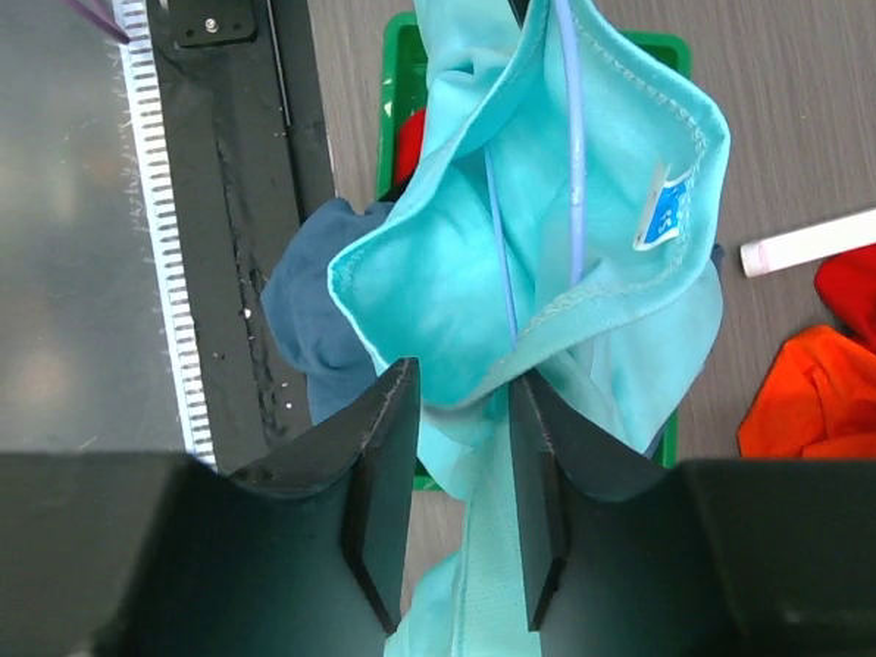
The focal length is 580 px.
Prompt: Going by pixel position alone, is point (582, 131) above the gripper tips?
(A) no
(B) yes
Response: B

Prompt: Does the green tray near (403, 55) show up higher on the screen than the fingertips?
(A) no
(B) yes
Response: B

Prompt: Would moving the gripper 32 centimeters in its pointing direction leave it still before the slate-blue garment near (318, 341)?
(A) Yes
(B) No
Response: B

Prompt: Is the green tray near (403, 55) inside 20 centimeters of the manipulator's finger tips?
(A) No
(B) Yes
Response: A

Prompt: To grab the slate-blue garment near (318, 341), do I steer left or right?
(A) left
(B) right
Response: A

